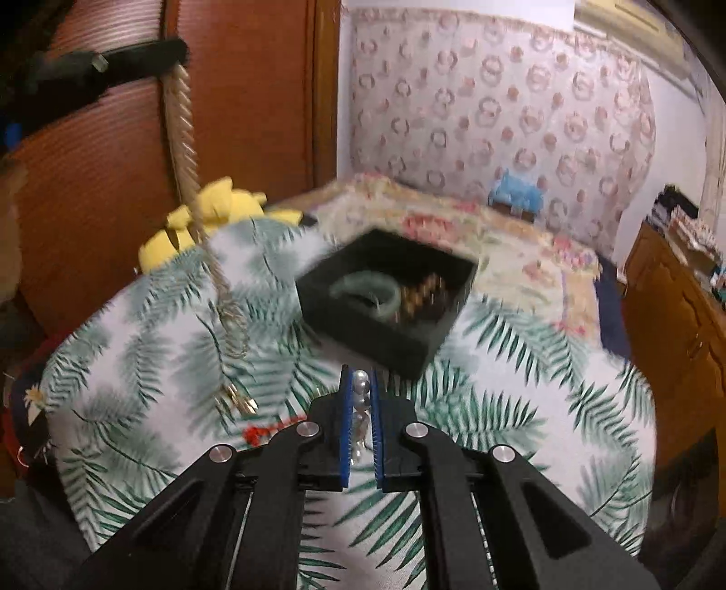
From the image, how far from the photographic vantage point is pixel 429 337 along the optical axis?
18.6 centimetres

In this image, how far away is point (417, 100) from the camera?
1602 millimetres

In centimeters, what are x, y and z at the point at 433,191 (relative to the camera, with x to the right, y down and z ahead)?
(55.1, -88.9, 198.9)

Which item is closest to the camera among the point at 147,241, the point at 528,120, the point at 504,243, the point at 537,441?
the point at 537,441

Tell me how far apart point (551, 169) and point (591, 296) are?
116.2 centimetres

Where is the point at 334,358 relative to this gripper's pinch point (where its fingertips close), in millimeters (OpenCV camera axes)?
(-25, 10, 115)

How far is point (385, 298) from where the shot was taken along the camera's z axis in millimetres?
281

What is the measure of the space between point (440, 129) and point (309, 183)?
1.097 meters

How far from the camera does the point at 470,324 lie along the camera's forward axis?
276 mm

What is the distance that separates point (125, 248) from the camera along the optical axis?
2.255 ft

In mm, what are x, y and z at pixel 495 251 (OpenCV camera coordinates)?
(509, -208, 964)

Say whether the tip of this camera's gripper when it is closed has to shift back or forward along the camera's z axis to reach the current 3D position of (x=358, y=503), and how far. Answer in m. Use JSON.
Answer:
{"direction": "forward", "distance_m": 0.023}

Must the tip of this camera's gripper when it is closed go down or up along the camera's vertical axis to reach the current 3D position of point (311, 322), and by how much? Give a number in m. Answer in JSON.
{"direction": "up", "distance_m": 0.021}

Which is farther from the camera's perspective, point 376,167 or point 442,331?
point 376,167

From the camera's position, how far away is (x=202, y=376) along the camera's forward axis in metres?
0.222

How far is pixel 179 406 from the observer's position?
7.72 inches

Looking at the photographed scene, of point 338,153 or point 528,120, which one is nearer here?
point 528,120

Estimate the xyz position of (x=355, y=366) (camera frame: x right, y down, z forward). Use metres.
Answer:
(-0.006, 0.052, 0.238)

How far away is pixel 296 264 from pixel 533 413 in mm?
316

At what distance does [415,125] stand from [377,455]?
86.57 inches

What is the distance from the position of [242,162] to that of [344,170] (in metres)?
1.489

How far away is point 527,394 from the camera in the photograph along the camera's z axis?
21.0 centimetres

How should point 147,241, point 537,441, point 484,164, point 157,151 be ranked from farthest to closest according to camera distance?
1. point 484,164
2. point 157,151
3. point 147,241
4. point 537,441

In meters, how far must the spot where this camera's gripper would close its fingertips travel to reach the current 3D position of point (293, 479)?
0.073

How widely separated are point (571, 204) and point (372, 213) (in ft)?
4.744

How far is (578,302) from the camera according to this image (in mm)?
757

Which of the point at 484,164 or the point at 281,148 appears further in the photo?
the point at 484,164
